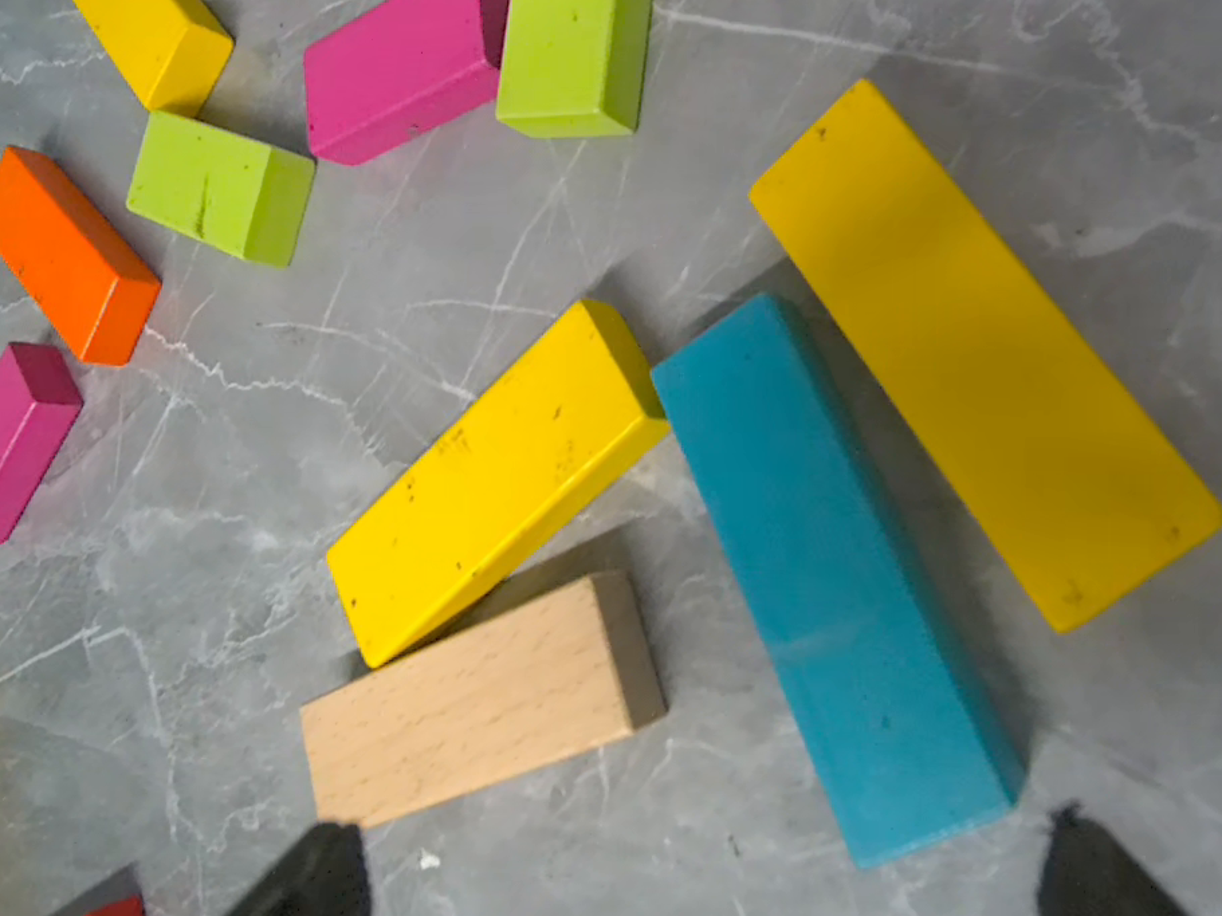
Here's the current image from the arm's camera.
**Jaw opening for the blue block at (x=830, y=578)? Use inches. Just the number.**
1.2

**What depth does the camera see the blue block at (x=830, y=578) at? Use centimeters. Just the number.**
15.5

